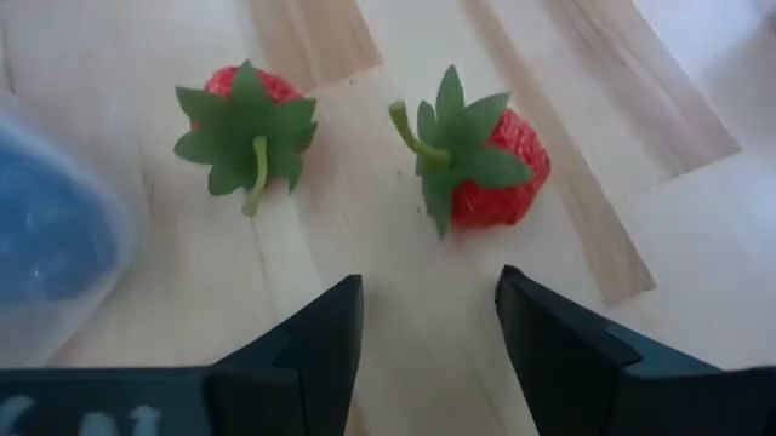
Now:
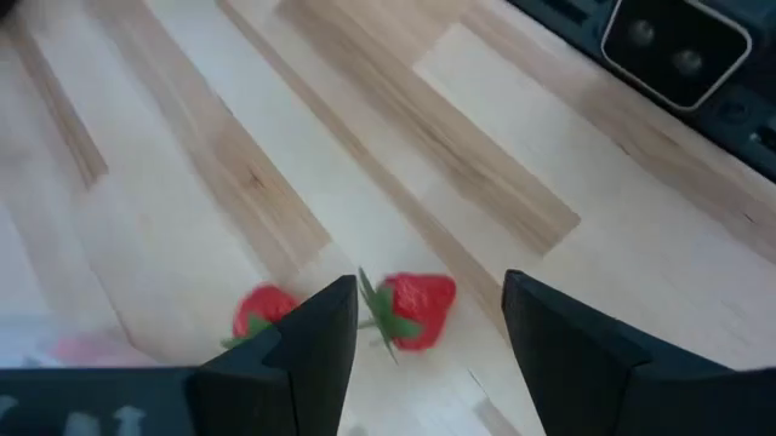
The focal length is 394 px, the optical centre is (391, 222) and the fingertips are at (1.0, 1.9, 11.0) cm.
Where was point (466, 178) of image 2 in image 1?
[598, 56]
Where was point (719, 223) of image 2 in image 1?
out of view
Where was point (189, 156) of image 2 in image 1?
out of view
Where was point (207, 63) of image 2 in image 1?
out of view
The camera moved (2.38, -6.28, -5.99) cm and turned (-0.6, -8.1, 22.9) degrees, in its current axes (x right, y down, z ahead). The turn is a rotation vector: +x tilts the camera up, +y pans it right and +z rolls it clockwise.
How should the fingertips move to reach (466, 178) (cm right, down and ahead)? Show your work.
In image 1: (598, 56)
Lens distortion: small
With the camera's turn undone = (598, 56) rotated by (0.6, 8.1, -22.9) degrees = (583, -46)
Parallax in y = -46 − 178 = -224 px
Pixels from centre = -46 − 222 = -268 px
Depth = (focal length × move down − pixels from centre × move ahead) ÷ parallax = (394 × (-6.28) − (-268) × (-5.99)) ÷ (-224) = (-2474.32 − 1605.32) ÷ (-224) = -4079.64 ÷ (-224) = 18.2 cm
Right of the camera = (x − centre x) × depth ÷ focal length = (466 − 391) × 18.2 ÷ 394 = 3.5 cm
Down from the camera = (y − centre y) × depth ÷ focal length = (178 − 222) × 18.2 ÷ 394 = -2.0 cm
From the fingertips = (right, down, depth) − fingertips = (3.5, -2.0, 18.2) − (1.0, 1.9, 11.0) = (2.5, -3.9, 7.2) cm
Is that point where the fingertips would close? no
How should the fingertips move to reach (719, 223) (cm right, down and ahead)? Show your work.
In image 1: out of view, so can't triangulate
Depth ≈ 14.4 cm
Right of the camera = (x − centre x) × depth ÷ focal length = (719 − 391) × 14.4 ÷ 394 = 12.0 cm
Down from the camera = (y − centre y) × depth ÷ focal length = (223 − 222) × 14.4 ÷ 394 = 0.0 cm
From the fingertips = (right, down, depth) − fingertips = (12.0, 0.0, 14.4) − (1.0, 1.9, 11.0) = (11.0, -1.9, 3.4) cm
Is that point where the fingertips would close? no
